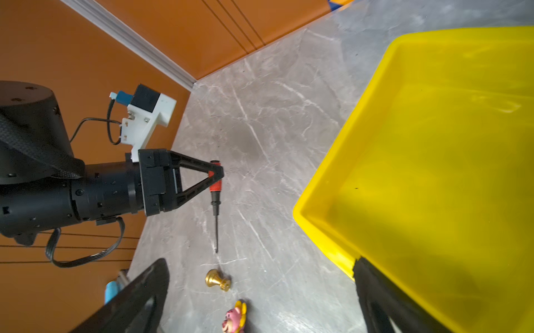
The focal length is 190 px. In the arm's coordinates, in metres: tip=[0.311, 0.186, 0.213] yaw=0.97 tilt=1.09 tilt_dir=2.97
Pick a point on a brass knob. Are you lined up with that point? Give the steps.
Brass knob: at (217, 279)
Spot straight below the gripper: (340, 265)
Gap right in the image ~ -0.246 m
Gap up in the image ~ -0.022 m
Image right, in the arm's axes = (cos(yaw), sin(yaw)) = (cos(0.97), sin(0.97)) = (0.565, 0.825)
Image up, in the arm's axes = (-sin(yaw), cos(yaw)) = (-0.825, 0.565)
Move = gap right * image right + gap up * image up = -0.246 * (0.565, 0.825) + (-0.022) * (-0.825, 0.565) = (-0.121, -0.215) m
Goal = tip + move = (0.311, 0.186) + (-0.121, -0.215) = (0.190, -0.029) m
Length of the move = sqrt((-0.121)**2 + (-0.215)**2) = 0.247 m
Lined up (within 0.02 m)? 0.247 >= 0.02, so no
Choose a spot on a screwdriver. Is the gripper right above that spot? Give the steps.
Screwdriver: at (216, 201)
Spot straight below the gripper: (340, 265)
Gap right in the image ~ -0.148 m
Gap up in the image ~ 0.078 m
Image right, in the arm's axes = (cos(yaw), sin(yaw)) = (cos(0.97), sin(0.97)) = (0.565, 0.825)
Image up, in the arm's axes = (-sin(yaw), cos(yaw)) = (-0.825, 0.565)
Move = gap right * image right + gap up * image up = -0.148 * (0.565, 0.825) + 0.078 * (-0.825, 0.565) = (-0.148, -0.078) m
Goal = tip + move = (0.311, 0.186) + (-0.148, -0.078) = (0.163, 0.108) m
Length of the move = sqrt((-0.148)**2 + (-0.078)**2) = 0.167 m
Lined up (within 0.02 m)? 0.167 >= 0.02, so no
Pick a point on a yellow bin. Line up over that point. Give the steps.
Yellow bin: at (433, 144)
Spot straight below the gripper: (340, 265)
Gap right in the image ~ 0.111 m
Gap up in the image ~ 0.119 m
Image right, in the arm's axes = (cos(yaw), sin(yaw)) = (cos(0.97), sin(0.97)) = (0.565, 0.825)
Image up, in the arm's axes = (-sin(yaw), cos(yaw)) = (-0.825, 0.565)
Move = gap right * image right + gap up * image up = 0.111 * (0.565, 0.825) + 0.119 * (-0.825, 0.565) = (-0.035, 0.159) m
Goal = tip + move = (0.311, 0.186) + (-0.035, 0.159) = (0.276, 0.345) m
Length of the move = sqrt((-0.035)**2 + 0.159**2) = 0.163 m
Lined up to begin with (within 0.02 m)? 0.163 >= 0.02, so no
